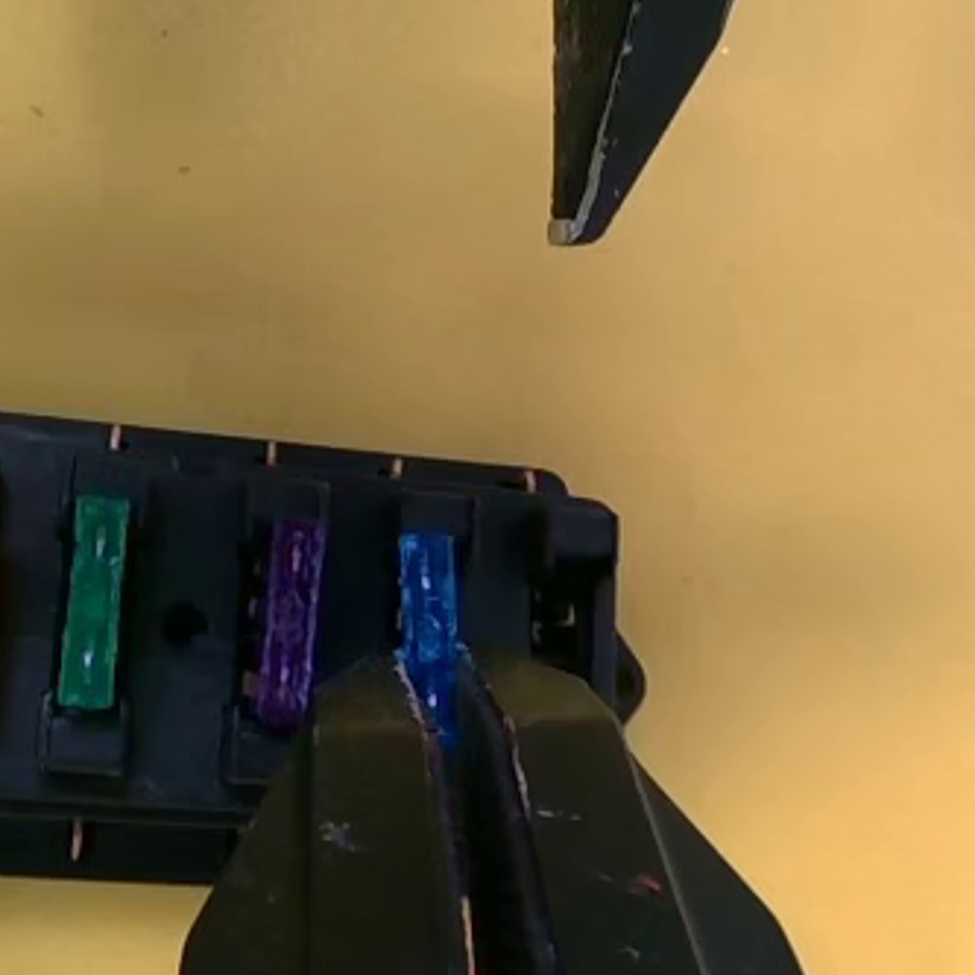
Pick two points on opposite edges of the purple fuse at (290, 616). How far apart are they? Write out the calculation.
Physical size ≈ 2.1 cm
Edges: (278, 728), (301, 518)
Size in the image = sqrt((301 - 278)^2 + (728 - 518)^2) = 211 px
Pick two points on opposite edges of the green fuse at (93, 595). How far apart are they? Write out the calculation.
Physical size ≈ 2.2 cm
Edges: (85, 711), (101, 495)
Size in the image = sqrt((101 - 85)^2 + (711 - 495)^2) = 217 px
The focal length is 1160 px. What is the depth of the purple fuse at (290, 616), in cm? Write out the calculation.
Distance = focal length * physical size / size in the image = 1160 * 2.1 / 211 = 11.5 cm
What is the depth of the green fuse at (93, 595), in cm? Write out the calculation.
Distance = focal length * physical size / size in the image = 1160 * 2.2 / 217 = 11.8 cm
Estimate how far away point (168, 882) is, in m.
0.123
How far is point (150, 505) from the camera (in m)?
0.119
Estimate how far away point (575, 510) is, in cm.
12.4
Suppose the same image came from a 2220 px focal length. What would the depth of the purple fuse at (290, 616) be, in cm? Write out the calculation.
Distance = focal length * physical size / size in the image = 2220 * 2.1 / 211 = 22.1 cm
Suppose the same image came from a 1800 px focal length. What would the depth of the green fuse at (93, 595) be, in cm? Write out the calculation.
Distance = focal length * physical size / size in the image = 1800 * 2.2 / 217 = 18.2 cm
